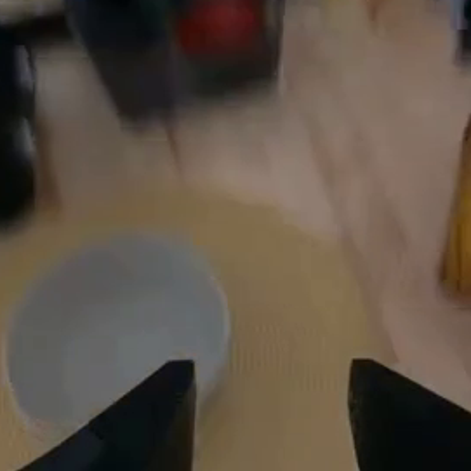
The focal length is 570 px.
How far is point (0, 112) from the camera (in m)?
0.522
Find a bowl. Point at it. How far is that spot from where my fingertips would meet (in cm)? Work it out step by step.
Where the fingertips would meet: pixel (283, 390), depth: about 11.0 cm
Bowl: pixel (120, 311), depth: about 47.8 cm
Forward = object depth - fingertip depth = 47.8 - 11.0 = 36.8 cm
Right of the fingertips: about -10.4 cm
Down from the fingertips: about -0.2 cm
Distance = sqrt(forward^2 + right^2 + down^2) = sqrt(36.8^2 + (-10.4)^2 + (-0.2)^2) = 38.2 cm
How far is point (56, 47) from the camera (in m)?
0.699
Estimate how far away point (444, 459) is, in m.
0.071
